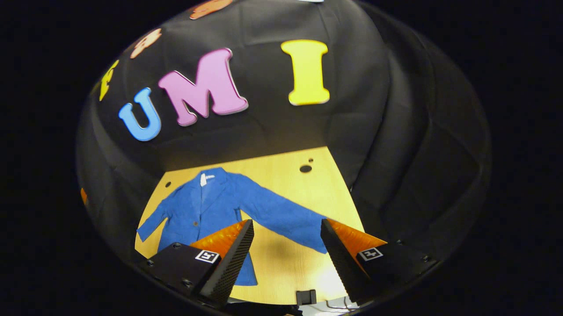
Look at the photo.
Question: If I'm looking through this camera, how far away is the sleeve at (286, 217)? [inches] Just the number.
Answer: 17.5

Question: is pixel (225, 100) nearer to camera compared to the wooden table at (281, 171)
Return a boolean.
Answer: True

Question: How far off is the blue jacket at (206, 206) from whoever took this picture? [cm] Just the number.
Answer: 50.8

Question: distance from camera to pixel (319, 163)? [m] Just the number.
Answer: 0.636

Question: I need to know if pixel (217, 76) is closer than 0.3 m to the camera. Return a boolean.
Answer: False

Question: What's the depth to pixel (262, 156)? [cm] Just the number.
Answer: 72.6

